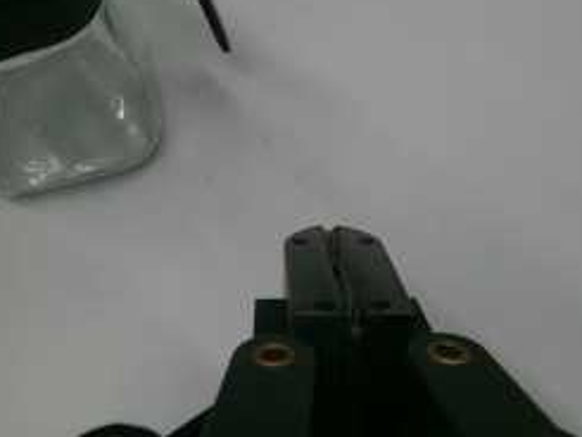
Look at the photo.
### depth of the point at (359, 435)
A: 12 cm
B: 8 cm
C: 32 cm
D: 20 cm
B: 8 cm

### Could you estimate how far the point at (490, 404) is from the camera?
A: 3 cm
B: 6 cm
B: 6 cm

### Do you think the point at (359, 364) or the point at (281, 174) is closer to the camera?
A: the point at (281, 174)
B: the point at (359, 364)
B: the point at (359, 364)

### distance camera the point at (255, 27)
A: 45 cm
B: 23 cm
B: 23 cm

